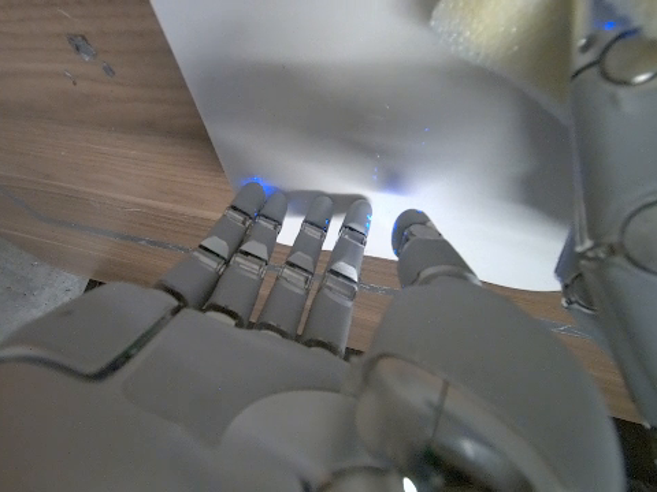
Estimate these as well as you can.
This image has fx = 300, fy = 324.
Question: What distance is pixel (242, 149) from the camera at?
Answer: 16.0 cm

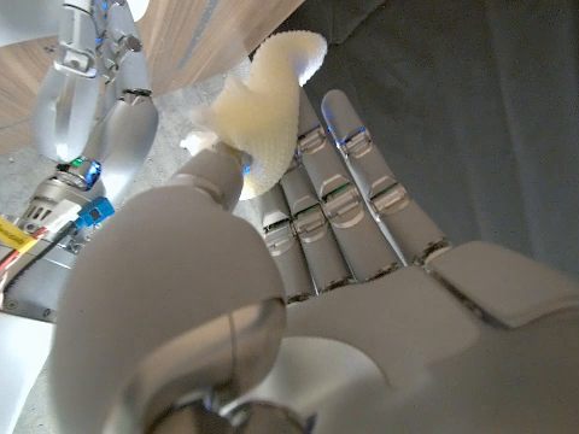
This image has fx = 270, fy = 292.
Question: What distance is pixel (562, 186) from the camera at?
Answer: 38.2 cm

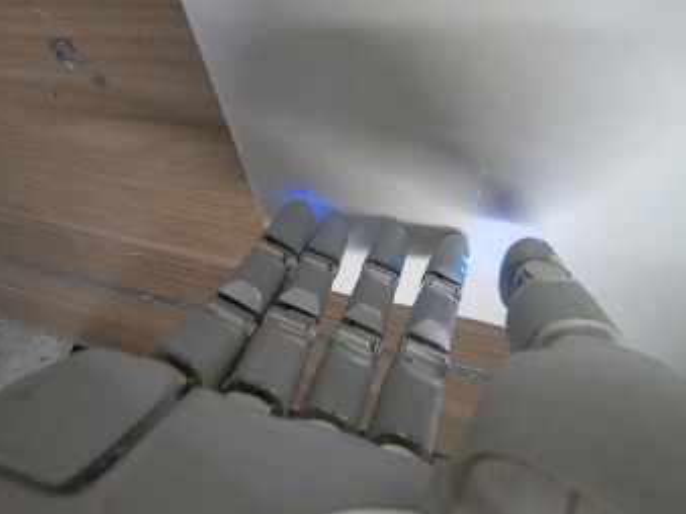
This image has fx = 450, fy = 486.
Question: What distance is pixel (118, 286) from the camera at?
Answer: 39.2 cm

